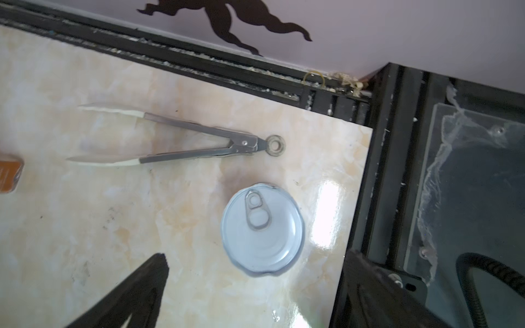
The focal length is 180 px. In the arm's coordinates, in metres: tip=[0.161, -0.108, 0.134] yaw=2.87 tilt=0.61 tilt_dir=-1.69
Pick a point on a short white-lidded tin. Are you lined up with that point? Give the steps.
Short white-lidded tin: pixel (262, 230)
Where the gripper would land if lowered vertically: (261, 228)
Gap right in the image: about 0.001 m
Gap up in the image: about -0.001 m
Image right, in the arm's axes = (cos(yaw), sin(yaw)) = (cos(2.87), sin(2.87)) = (-0.963, 0.268)
Image up, in the arm's axes = (-sin(yaw), cos(yaw)) = (-0.268, -0.963)
Move = gap right * image right + gap up * image up = 0.001 * (-0.963, 0.268) + (-0.001) * (-0.268, -0.963) = (-0.001, 0.001) m
New position = tip + move = (0.161, -0.108) + (-0.001, 0.001) = (0.160, -0.107) m
Distance to move = sqrt((-0.001)^2 + 0.001^2) = 0.001 m
Lined up (within 0.02 m)? 0.001 < 0.02, so yes
